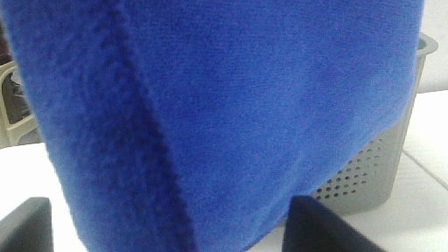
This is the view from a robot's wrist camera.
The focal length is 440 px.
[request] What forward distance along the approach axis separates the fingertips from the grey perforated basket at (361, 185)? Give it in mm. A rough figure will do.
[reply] 288 mm.
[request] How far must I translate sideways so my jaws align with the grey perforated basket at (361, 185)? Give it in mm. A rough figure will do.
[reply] 203 mm right.
